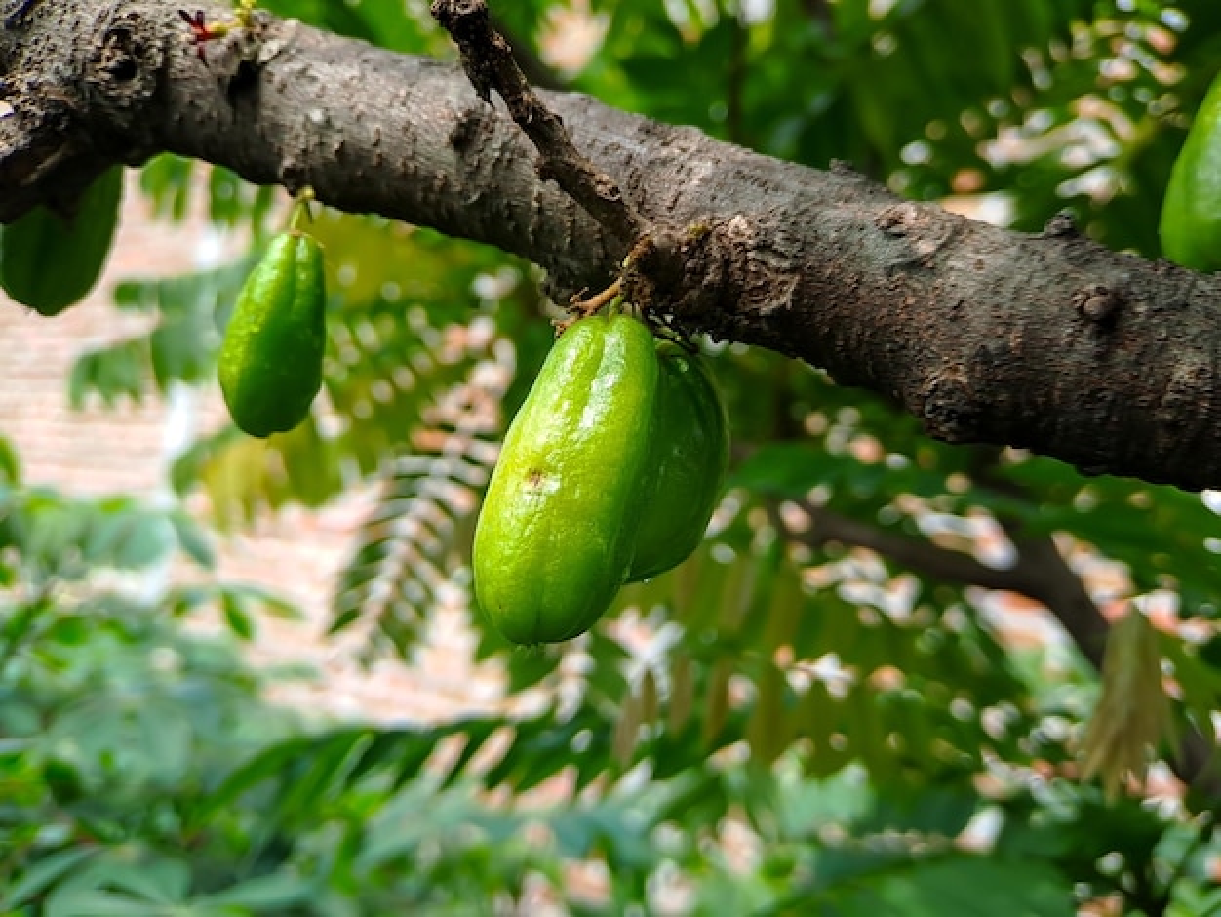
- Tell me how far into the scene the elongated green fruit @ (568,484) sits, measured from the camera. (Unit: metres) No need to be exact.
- 0.33 metres.
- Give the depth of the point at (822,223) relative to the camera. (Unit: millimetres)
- 353 millimetres.
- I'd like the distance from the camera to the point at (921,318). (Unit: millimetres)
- 343 millimetres.
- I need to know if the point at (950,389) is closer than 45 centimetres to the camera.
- Yep.
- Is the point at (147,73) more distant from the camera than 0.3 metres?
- Yep.
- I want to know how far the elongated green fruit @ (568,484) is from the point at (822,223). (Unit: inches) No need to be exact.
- 3 inches.
